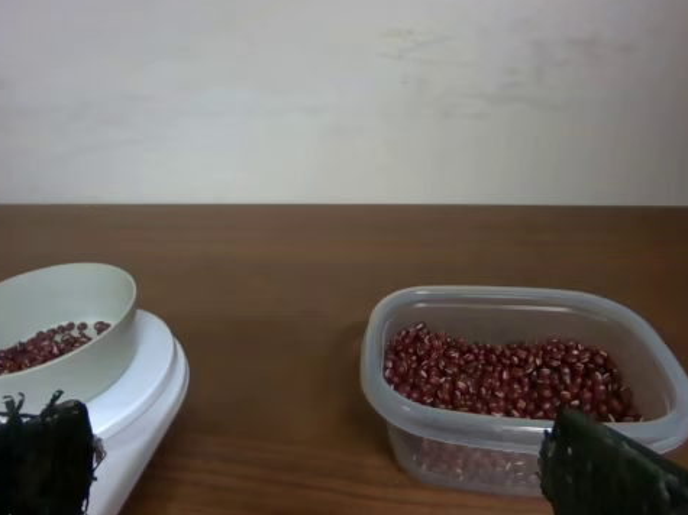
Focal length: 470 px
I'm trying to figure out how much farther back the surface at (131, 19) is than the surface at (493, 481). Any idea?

Close to 29.8cm.

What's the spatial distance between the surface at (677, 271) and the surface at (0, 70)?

~82.8cm

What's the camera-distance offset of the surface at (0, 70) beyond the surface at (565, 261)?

Looks like 10.9cm.

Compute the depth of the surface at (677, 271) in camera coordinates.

46.4cm or so.

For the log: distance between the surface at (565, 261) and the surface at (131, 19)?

~56.7cm

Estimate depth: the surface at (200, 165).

The surface at (200, 165) sits about 63.2cm away.

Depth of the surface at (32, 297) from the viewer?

I'd say 32.9cm.

